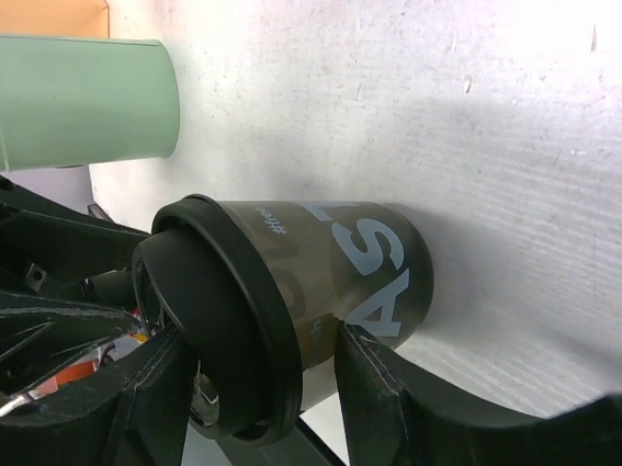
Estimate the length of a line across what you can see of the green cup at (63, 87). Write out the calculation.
Real size ≈ 9.8 cm
Edges: (63, 37), (63, 166)
Size in the image = 166 − 37 = 129 px
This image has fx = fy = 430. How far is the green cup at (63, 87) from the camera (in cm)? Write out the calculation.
Distance from the camera = focal length × real size / size in the image = 430 × 9.8 / 129 = 32.7 cm
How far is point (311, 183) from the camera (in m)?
0.240
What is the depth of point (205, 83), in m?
0.321
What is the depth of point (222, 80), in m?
0.300
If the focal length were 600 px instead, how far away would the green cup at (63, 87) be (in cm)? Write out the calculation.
Distance from the camera = focal length × real size / size in the image = 600 × 9.8 / 129 = 45.6 cm
